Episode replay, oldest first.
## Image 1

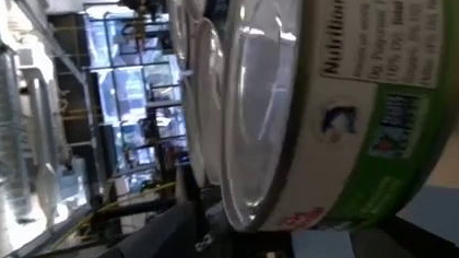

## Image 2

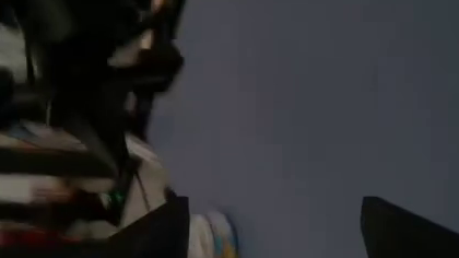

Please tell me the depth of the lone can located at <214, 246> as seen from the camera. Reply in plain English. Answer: The range from the camera to the lone can located at <214, 246> is 0.39 m.
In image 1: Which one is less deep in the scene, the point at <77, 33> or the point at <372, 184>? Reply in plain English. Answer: In the comparison between the point at <77, 33> and the point at <372, 184>, the closer to the camera is the point at <372, 184>.
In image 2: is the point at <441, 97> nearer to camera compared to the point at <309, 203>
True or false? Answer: true
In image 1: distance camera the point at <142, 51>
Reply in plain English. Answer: The point at <142, 51> lies at roughly 4.69 m from the camera.
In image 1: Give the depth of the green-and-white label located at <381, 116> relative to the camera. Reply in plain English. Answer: Relative to the camera, the green-and-white label located at <381, 116> sits at a depth of 0.07 m.
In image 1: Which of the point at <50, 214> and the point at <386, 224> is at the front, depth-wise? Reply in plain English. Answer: Looking at the point at <50, 214> and the point at <386, 224>, the camera sits closer to the point at <386, 224>.
